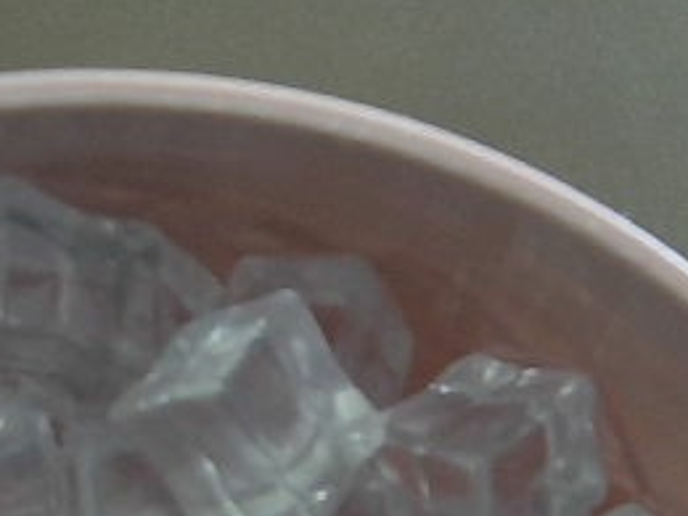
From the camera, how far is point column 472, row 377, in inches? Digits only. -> 6.6
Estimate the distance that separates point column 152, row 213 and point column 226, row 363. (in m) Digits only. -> 0.022
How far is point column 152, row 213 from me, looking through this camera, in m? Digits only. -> 0.154
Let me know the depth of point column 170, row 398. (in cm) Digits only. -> 14.6
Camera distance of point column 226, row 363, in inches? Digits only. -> 5.8
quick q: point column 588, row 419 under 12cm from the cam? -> no
